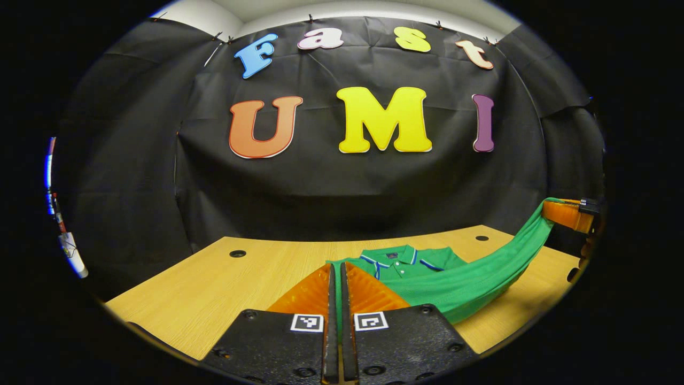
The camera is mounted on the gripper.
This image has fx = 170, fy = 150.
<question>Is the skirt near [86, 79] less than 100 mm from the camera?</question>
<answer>No skirt visible.</answer>
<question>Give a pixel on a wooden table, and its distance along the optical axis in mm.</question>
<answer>[213, 289], 245 mm</answer>
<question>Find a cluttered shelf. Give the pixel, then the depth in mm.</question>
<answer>Cluttered shelf not found.</answer>
